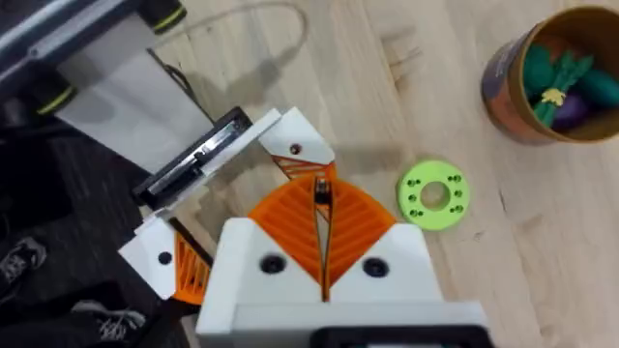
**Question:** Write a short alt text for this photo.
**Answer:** A robot gripper with orange and white fingers reaches over a wooden table near a green ring and a container of colourful objects.

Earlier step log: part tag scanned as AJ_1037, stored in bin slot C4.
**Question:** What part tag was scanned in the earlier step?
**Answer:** AJ_1037

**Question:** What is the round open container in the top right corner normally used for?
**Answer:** Holding or storing small items

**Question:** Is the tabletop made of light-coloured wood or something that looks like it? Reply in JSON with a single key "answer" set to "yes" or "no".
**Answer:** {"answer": "yes"}

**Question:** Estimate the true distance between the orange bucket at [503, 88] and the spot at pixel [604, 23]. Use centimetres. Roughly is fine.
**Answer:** 11cm

